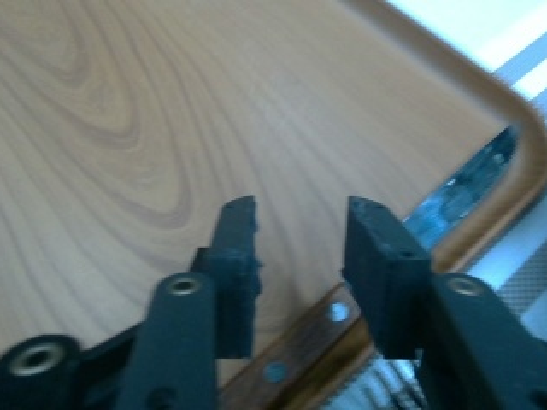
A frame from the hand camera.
The depth of the knife seen at (462, 183) is 150 millimetres.
Between the surface at (156, 257) and the surface at (258, 125), the one more in the foreground is the surface at (156, 257).
The distance of the knife seen at (462, 183) from the surface at (48, 322) is about 164 millimetres.
The camera's distance to the surface at (106, 234) comes out to 142 millimetres.
The actual distance between the surface at (156, 257) and the surface at (108, 301) is close to 22 millimetres.
Between the surface at (330, 351) and the surface at (371, 195), the one closer to the camera is the surface at (330, 351).
